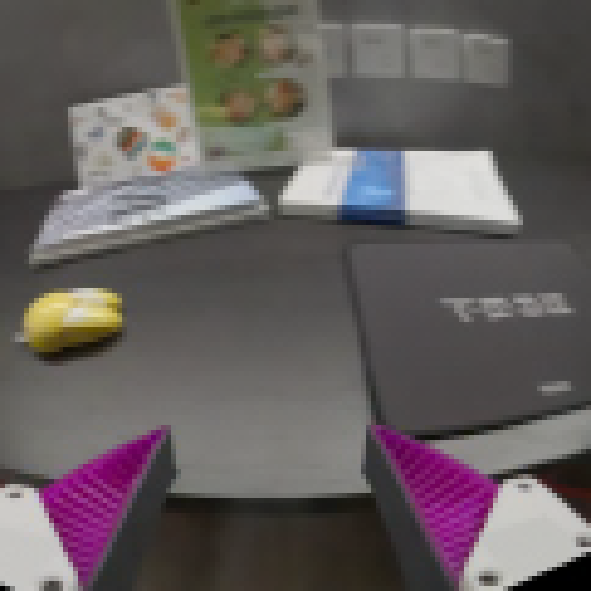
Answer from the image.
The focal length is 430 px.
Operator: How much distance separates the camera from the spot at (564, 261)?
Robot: 42.5 centimetres.
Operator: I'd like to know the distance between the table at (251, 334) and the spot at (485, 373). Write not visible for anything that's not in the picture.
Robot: 19.1 centimetres.
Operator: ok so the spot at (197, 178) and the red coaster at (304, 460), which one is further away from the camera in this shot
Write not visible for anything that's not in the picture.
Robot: not visible
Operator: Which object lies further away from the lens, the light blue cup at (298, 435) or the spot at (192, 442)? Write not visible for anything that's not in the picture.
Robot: not visible
